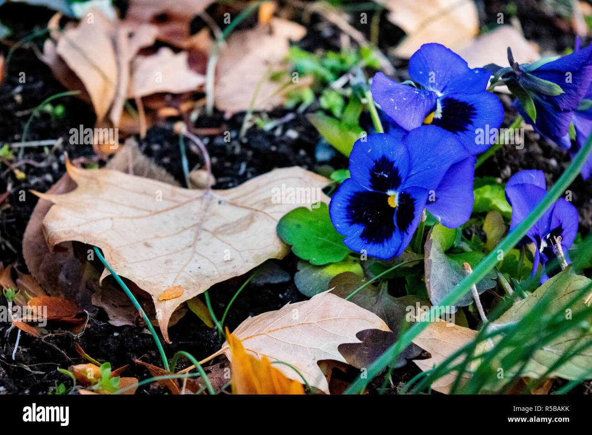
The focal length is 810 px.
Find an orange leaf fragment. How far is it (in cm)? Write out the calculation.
Location: (257, 374)
Edge pixels: (228, 342), (303, 393)
Size in pixels = √((303 - 228)² + (393 - 342)²) = 91 px
Physical size ≈ 3.2 cm
Distance from the camera = focal length × physical size / size in pixels = 810 × 3.2 / 91 = 28.5 cm
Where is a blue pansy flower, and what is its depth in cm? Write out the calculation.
Location: (399, 188)
Edge pixels: (339, 233), (461, 143)
Size in pixels = √((461 - 339)² + (233 - 143)²) = 152 px
Physical size ≈ 5.7 cm
Distance from the camera = focal length × physical size / size in pixels = 810 × 5.7 / 152 = 30.4 cm
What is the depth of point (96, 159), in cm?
40.9
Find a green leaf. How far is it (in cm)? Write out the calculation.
Location: (450, 270)
Edge pixels: (426, 241), (479, 293)
Size in pixels = √((479 - 426)² + (293 - 241)²) = 74 px
Physical size ≈ 2.9 cm
Distance from the camera = focal length × physical size / size in pixels = 810 × 2.9 / 74 = 31.7 cm
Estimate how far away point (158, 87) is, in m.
0.446
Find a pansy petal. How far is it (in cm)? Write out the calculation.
Location: (446, 71)
Edge pixels: (409, 59), (487, 84)
Size in pixels = √((487 - 409)² + (84 - 59)²) = 82 px
Physical size ≈ 3.2 cm
Distance from the camera = focal length × physical size / size in pixels = 810 × 3.2 / 82 = 31.6 cm
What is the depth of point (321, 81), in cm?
46.4
